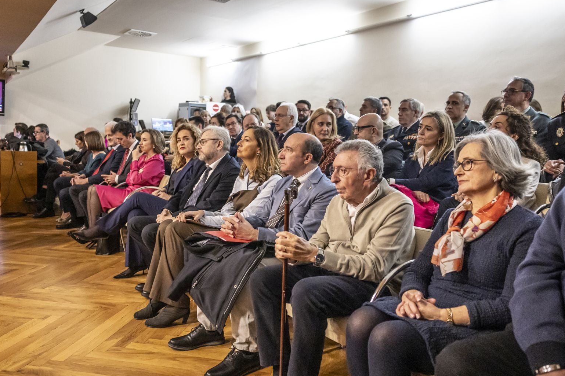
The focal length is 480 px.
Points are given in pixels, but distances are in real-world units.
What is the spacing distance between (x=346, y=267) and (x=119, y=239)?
3.09m

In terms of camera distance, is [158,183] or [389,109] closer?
[158,183]

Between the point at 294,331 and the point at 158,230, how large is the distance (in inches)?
60.7

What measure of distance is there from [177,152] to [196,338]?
2.00 m

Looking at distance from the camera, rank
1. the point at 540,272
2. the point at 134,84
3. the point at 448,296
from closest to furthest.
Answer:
the point at 540,272 < the point at 448,296 < the point at 134,84

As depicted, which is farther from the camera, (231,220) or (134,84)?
(134,84)

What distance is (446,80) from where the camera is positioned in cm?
674

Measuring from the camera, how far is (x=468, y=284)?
159 cm

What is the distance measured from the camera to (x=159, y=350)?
2346 millimetres

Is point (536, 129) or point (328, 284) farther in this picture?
point (536, 129)

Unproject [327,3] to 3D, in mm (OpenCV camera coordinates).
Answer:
(679, -2813, 7268)

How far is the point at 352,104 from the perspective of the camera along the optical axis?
8183 millimetres

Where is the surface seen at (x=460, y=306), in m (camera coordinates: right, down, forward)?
(0.54, 0.36, 1.48)

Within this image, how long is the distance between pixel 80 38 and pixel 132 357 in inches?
371

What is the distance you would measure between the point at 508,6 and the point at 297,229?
16.9 ft

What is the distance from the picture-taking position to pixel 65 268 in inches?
147

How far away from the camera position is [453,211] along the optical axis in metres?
1.76

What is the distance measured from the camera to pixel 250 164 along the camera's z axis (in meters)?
3.04

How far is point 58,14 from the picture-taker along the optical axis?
7.63 metres

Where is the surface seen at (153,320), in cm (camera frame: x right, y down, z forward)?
(-72, 73, 266)

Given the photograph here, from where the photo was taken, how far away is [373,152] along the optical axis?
2079 mm

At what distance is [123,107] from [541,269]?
35.4 ft

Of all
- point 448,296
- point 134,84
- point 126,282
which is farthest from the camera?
point 134,84
